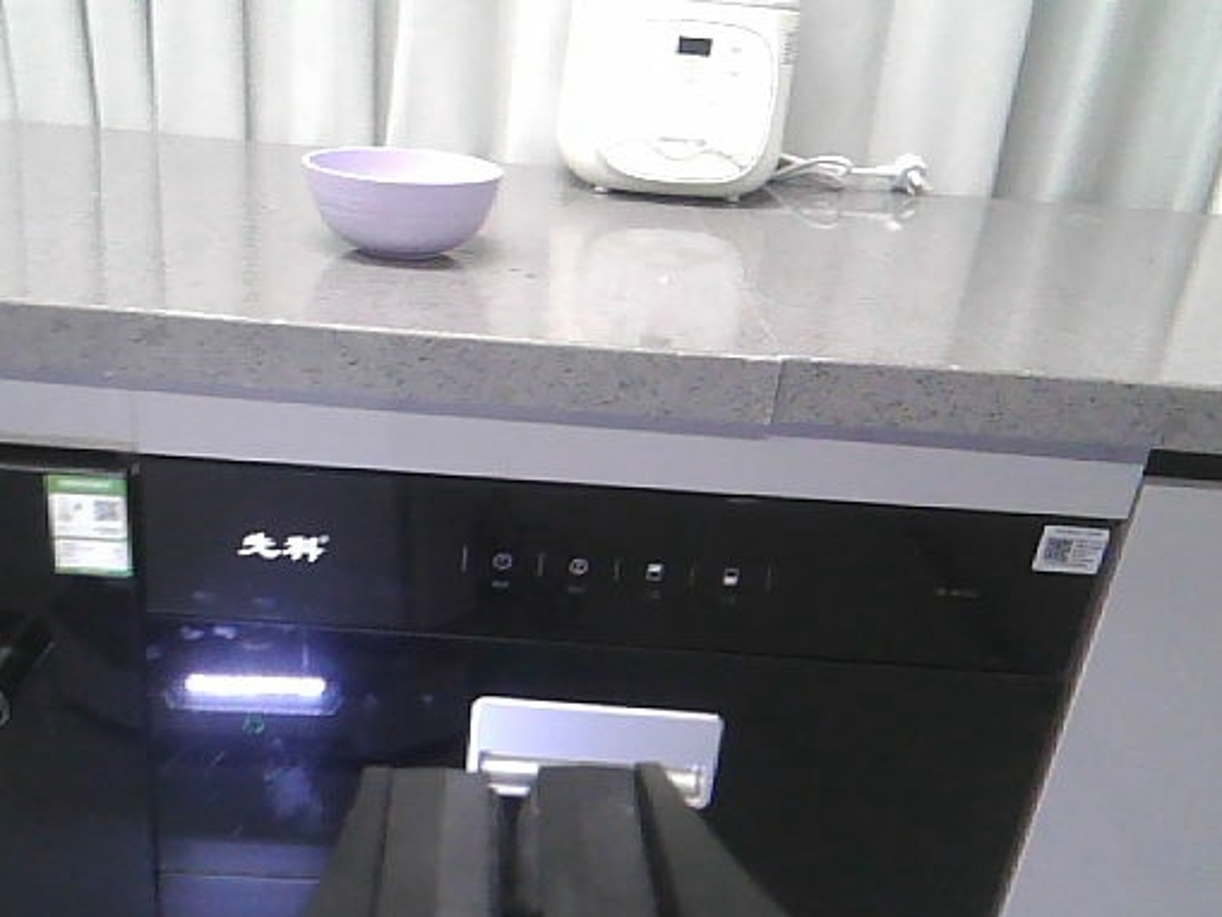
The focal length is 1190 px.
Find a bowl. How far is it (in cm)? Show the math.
Location: (402, 202)
Opposite edges: (315, 202), (490, 202)
Span in the image = 490 - 315 = 175 px
Actual span ≈ 11.6 cm
Distance = focal length × actual span / span in the image = 1190 × 11.6 / 175 = 78.9 cm
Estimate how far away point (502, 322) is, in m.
0.691
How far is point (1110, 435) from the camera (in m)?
0.691
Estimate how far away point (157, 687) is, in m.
0.773
